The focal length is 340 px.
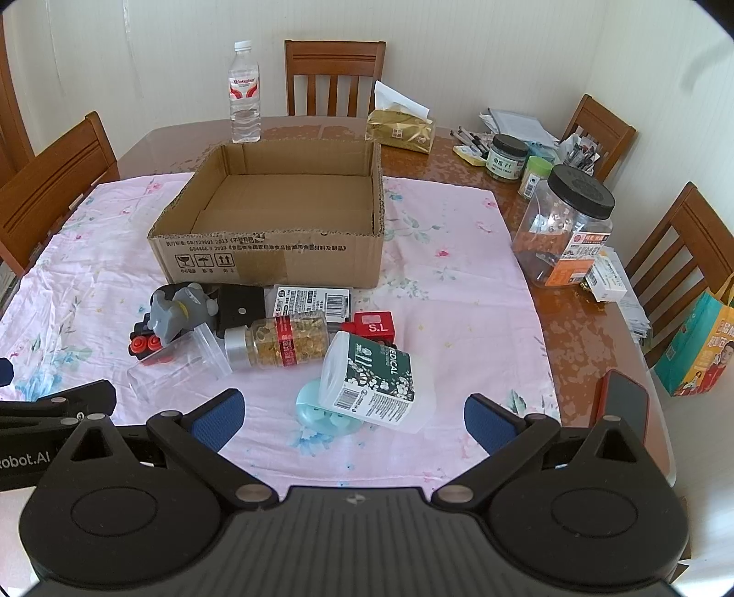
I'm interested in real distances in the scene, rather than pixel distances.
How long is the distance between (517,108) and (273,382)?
156.0 cm

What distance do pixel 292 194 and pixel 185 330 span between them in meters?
0.277

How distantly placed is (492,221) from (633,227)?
0.931 metres

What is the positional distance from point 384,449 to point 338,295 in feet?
0.551

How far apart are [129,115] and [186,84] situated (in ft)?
1.207

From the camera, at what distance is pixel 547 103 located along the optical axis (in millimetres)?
1158

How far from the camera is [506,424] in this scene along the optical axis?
9.9cm

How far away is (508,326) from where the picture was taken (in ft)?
1.196

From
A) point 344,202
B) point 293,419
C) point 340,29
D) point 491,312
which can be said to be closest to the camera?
point 293,419

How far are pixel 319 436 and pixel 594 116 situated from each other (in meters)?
1.557

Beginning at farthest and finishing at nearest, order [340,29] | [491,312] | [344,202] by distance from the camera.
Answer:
[340,29]
[344,202]
[491,312]

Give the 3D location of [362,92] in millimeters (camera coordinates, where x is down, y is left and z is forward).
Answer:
(-896, -23, 1164)

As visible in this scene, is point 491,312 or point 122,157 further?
point 122,157

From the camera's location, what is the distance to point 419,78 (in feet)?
3.778

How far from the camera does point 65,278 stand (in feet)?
1.198

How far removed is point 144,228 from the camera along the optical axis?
1.424 ft

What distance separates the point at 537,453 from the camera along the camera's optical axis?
6.9 cm

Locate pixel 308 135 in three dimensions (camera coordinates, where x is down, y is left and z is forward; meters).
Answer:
(-0.379, 0.102, 0.647)

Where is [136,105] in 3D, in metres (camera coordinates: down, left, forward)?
(-0.993, 1.044, 1.138)

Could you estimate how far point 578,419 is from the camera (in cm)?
29.6

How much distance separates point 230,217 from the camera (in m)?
0.430

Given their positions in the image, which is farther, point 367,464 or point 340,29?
point 340,29

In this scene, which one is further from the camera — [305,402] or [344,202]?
[344,202]
